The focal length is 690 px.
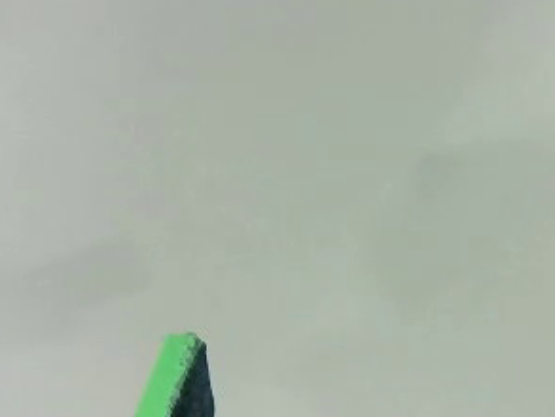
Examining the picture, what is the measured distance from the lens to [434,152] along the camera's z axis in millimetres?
278

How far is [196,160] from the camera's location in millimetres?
286

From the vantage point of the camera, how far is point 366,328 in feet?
0.98

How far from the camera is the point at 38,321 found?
1.021 feet

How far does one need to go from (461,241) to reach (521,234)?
27 mm

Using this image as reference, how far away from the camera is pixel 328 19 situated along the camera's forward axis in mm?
268

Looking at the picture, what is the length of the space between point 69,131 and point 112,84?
0.03m

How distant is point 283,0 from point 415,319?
0.486 feet

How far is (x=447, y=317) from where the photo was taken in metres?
0.30

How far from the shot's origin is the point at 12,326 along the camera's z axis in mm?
313

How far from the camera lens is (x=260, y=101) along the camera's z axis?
27.8 centimetres

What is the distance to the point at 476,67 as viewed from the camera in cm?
26.8

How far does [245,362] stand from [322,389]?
3.8cm

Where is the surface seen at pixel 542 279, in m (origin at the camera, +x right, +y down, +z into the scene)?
(0.117, 0.033, 0.289)

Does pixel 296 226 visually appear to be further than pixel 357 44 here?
Yes

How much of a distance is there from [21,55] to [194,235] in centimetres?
10.9

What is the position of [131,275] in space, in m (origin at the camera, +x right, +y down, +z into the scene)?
(-0.065, 0.030, 0.301)

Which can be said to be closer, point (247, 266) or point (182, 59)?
point (182, 59)

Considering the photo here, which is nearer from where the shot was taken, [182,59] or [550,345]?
[182,59]

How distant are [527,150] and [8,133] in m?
0.23

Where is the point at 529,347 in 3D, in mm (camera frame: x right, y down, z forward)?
(115, 66, 298)
